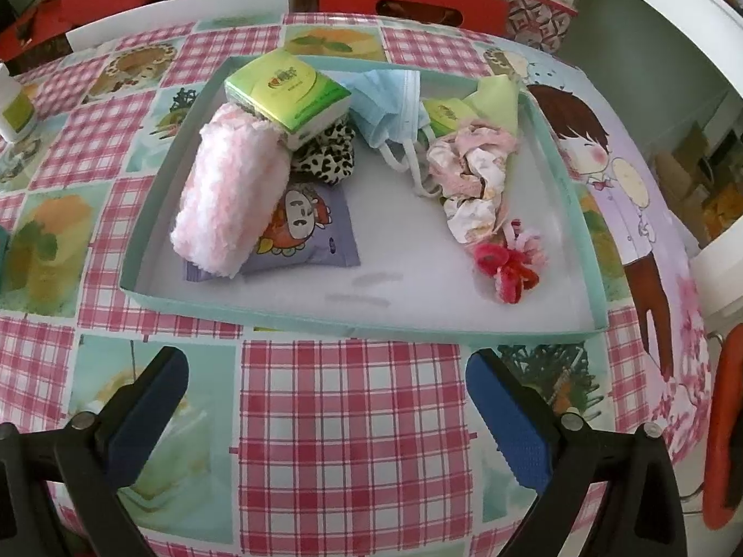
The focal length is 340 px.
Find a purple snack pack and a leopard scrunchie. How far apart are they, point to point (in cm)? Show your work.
Purple snack pack: pixel (306, 228), depth ≈ 18.9 cm
Leopard scrunchie: pixel (326, 159), depth ≈ 19.7 cm
Difference in the image plane ≈ 4.4 cm
Depth difference = 19.7 - 18.9 = 0.8 cm
Total distance = √(difference in the image plane² + depth difference²) = √(4.4² + 0.8²) = 4.5 cm
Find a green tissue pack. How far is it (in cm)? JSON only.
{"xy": [289, 93], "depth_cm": 17.4}
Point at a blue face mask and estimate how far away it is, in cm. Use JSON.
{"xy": [390, 110], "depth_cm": 20.0}
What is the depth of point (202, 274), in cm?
19.1
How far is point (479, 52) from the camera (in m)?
0.34
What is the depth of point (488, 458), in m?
0.14
